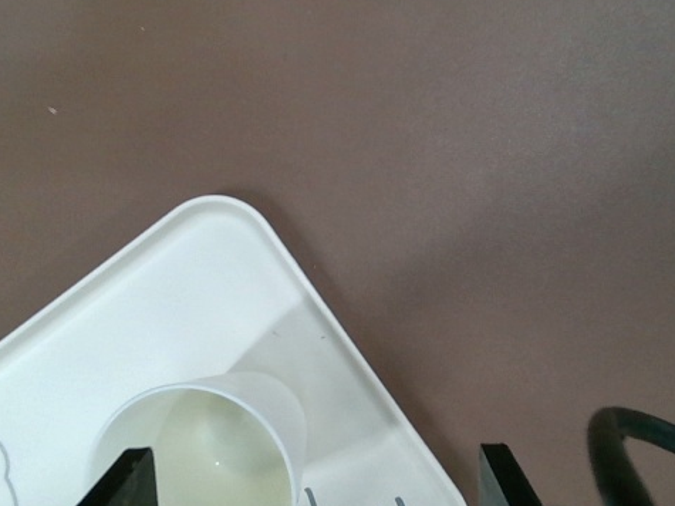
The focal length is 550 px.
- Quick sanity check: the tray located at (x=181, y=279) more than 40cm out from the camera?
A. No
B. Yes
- A. No
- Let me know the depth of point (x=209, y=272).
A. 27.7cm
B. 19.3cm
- A. 27.7cm
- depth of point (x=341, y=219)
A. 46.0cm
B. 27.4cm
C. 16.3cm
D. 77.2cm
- B. 27.4cm
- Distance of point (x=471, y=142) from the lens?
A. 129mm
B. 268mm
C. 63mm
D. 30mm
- B. 268mm
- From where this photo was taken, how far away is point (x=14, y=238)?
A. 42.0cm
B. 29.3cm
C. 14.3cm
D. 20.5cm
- B. 29.3cm
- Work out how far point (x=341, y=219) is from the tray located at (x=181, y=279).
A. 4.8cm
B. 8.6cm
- B. 8.6cm
